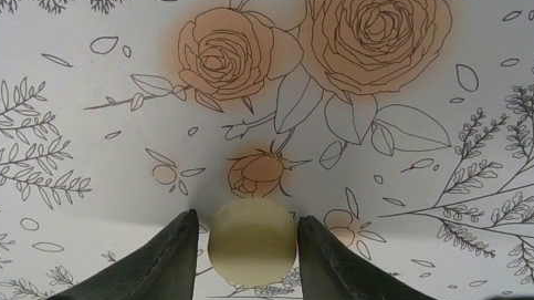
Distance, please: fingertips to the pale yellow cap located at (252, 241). I estimate 0.4 inches.
